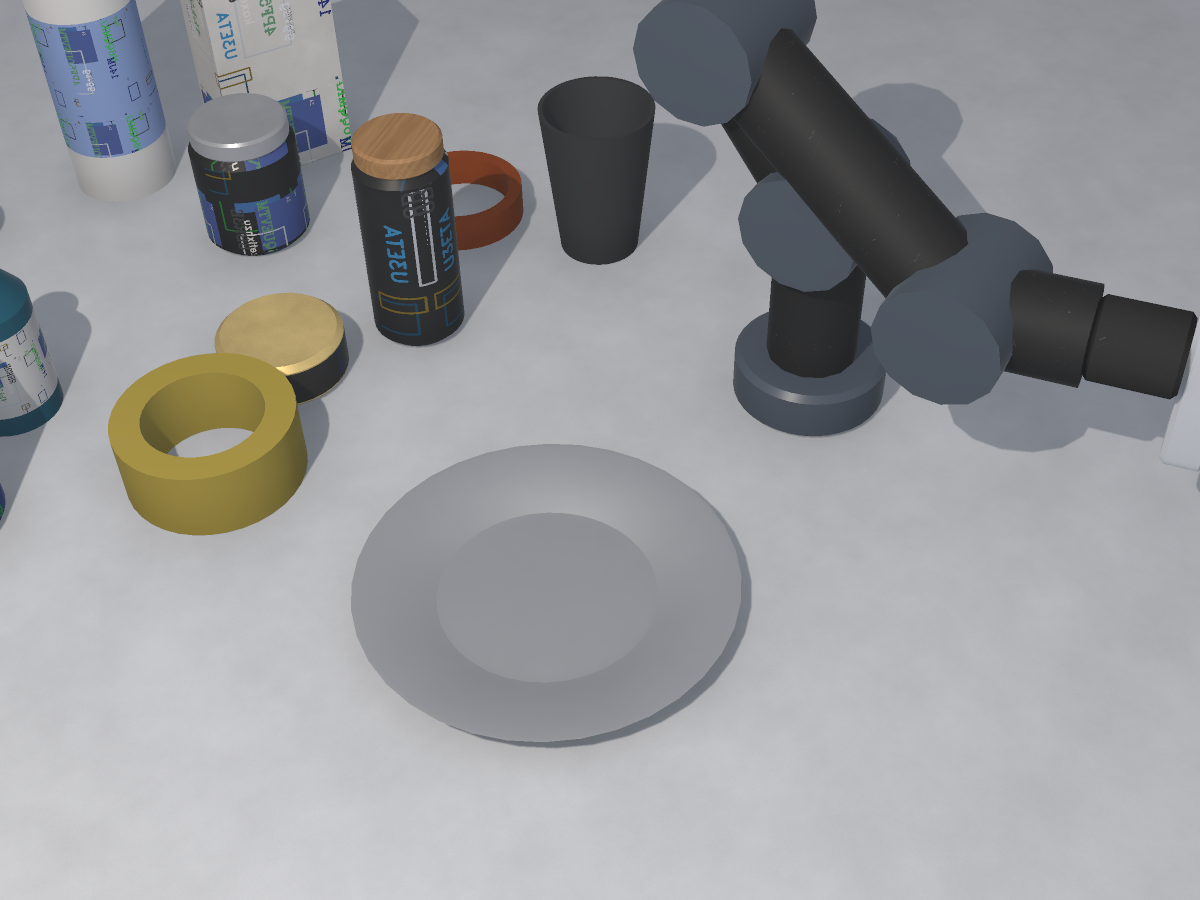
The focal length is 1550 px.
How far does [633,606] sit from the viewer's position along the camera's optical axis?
0.892m

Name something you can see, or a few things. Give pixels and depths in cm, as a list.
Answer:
- jar (248, 174): 108.6 cm
- plate (546, 592): 90.0 cm

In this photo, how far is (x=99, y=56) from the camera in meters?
1.110

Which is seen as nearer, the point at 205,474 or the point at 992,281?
the point at 992,281

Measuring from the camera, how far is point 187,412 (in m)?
0.992

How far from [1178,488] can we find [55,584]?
68.0 centimetres

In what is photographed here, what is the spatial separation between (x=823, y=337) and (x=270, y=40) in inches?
18.98

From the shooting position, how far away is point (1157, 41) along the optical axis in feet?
4.380

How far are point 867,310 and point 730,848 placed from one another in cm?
44.0

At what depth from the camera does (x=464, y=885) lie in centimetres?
77.1

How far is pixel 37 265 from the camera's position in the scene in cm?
113.8

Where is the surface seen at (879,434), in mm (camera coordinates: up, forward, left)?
(10, 995, -179)

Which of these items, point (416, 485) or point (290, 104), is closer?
point (416, 485)

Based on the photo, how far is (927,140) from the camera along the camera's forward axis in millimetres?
1233

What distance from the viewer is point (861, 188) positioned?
0.846 meters

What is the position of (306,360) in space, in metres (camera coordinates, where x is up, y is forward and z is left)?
(0.058, 1.004, 0.190)

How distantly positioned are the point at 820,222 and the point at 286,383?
34.3cm

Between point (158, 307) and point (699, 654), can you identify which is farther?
point (158, 307)
